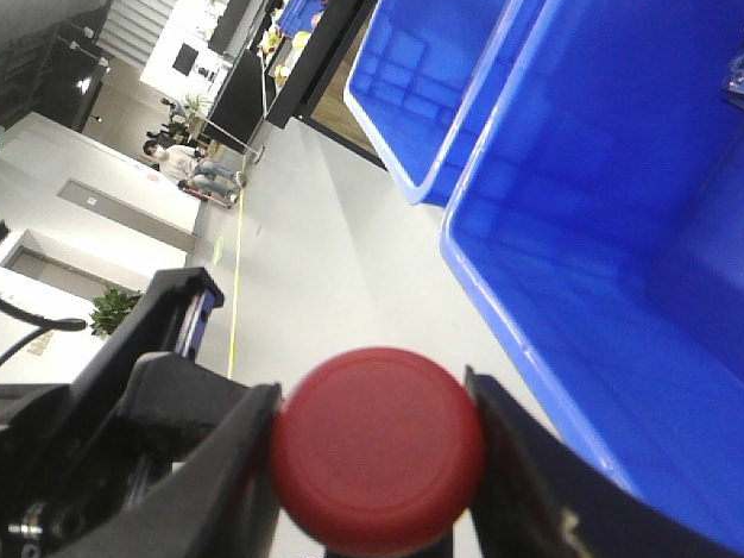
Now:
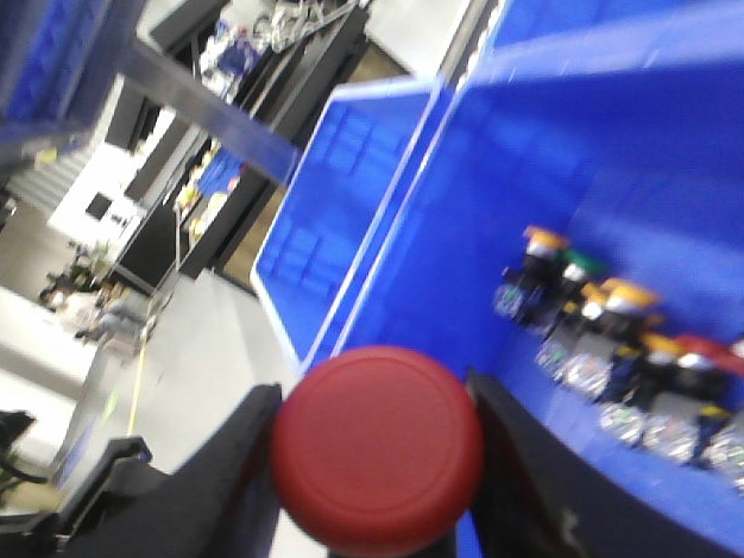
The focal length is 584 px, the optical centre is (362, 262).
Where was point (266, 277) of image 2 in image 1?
[363, 99]
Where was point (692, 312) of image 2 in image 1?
out of view
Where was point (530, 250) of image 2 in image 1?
out of view
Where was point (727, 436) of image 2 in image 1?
out of view
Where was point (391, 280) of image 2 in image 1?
[559, 52]
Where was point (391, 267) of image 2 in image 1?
[560, 31]
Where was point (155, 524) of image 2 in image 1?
on the gripper
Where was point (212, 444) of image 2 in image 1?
on the gripper
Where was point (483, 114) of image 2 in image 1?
out of view
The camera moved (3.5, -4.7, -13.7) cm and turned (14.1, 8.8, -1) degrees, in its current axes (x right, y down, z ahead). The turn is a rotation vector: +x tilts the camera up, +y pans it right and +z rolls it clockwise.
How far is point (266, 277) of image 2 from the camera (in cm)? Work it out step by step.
Same point in image 1: (363, 99)
Lens distortion: small
Corrected for the turn = (363, 99) rotated by (-14.1, -8.8, 1) degrees = (275, 245)
Shift in y = 245 - 277 = -32 px
Pixels from centre = 245 - 262 = -17 px
Depth = (focal length * move down - pixels from centre * move ahead) / shift = (584 * (-4.7) - (-17) * (-13.7)) / (-32) = (-2744.8 - 232.9) / (-32) = -2977.7 / (-32) = 93.1 cm
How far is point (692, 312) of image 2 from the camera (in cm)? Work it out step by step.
Same point in image 1: out of view, so can't triangulate
Estimated depth ≈ 41.4 cm
